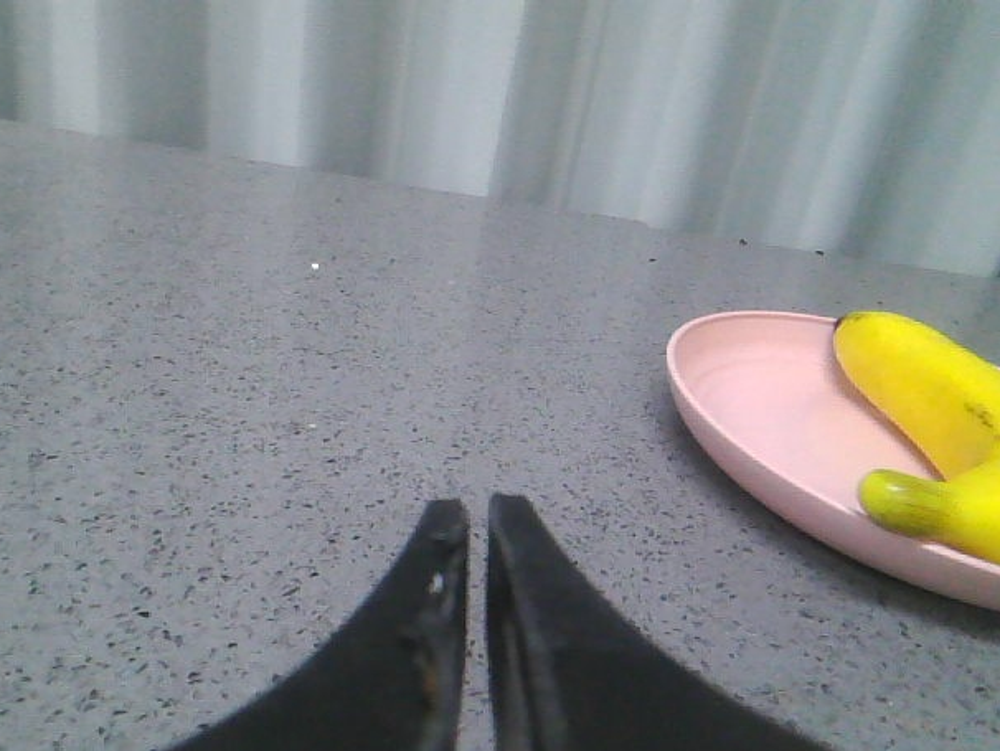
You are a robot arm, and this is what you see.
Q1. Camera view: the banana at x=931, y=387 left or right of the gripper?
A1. Right for the banana at x=931, y=387.

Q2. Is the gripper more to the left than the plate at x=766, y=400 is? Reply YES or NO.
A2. YES

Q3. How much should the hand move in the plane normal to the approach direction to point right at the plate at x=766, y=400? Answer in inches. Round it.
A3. Go 5 inches to the right and 3 inches down.

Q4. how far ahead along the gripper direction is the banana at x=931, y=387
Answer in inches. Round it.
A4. Around 8 inches to go.

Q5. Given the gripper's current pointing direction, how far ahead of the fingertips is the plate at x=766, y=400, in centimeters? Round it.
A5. 23 centimeters.

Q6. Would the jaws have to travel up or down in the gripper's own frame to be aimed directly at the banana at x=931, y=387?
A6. Move the gripper down.

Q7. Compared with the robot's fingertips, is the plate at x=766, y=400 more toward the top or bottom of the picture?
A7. The plate at x=766, y=400 is closer to the top edge than the robot's fingertips.

